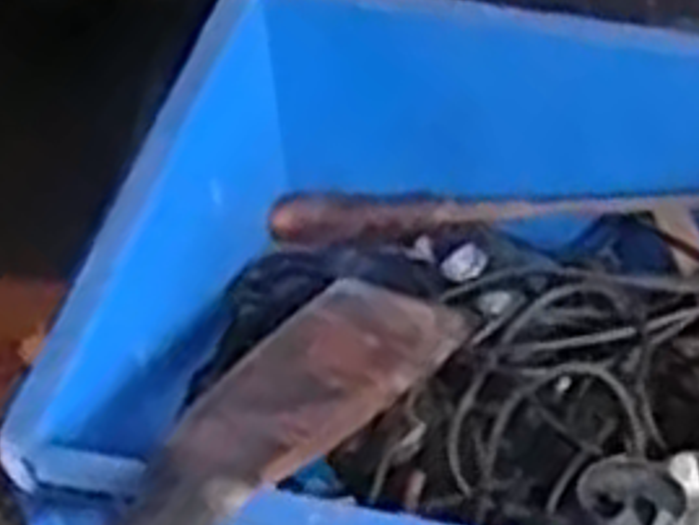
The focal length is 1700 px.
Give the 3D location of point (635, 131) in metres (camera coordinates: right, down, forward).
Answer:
(0.173, -0.080, 1.023)

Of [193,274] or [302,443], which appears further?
[193,274]

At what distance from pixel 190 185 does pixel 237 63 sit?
0.340ft

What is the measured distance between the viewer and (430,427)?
899 mm

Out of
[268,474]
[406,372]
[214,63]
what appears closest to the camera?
[268,474]

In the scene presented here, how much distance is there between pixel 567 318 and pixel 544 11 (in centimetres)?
19.8

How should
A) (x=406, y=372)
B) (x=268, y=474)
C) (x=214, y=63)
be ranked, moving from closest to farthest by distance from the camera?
(x=268, y=474) → (x=406, y=372) → (x=214, y=63)

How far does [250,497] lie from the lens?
28.66 inches

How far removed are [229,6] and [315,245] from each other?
7.09 inches

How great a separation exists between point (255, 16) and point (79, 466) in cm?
33.6

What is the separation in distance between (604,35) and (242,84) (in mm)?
215

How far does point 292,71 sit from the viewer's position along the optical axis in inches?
40.96

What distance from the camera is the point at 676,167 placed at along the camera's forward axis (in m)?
1.017

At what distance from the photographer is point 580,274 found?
962mm

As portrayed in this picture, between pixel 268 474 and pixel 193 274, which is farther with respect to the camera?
pixel 193 274

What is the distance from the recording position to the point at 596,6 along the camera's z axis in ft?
3.265

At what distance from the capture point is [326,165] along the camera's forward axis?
108.4 centimetres

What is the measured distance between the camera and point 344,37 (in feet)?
3.369

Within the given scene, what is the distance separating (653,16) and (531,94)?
0.290ft

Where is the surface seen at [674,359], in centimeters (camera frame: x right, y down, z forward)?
(18.4, 5.5, 95.3)

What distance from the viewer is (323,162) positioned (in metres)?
1.083

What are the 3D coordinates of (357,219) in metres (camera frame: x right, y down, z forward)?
(0.005, -0.027, 1.077)
